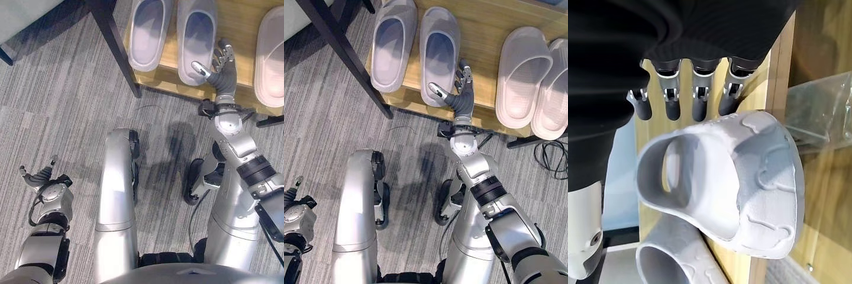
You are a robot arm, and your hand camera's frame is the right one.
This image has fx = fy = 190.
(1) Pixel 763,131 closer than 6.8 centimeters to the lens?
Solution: No.
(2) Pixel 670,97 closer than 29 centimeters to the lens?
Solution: Yes.
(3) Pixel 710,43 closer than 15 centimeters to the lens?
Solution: Yes.
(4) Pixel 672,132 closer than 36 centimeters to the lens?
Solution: Yes.
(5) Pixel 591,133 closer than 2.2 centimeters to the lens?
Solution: No.
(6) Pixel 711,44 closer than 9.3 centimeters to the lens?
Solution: Yes.
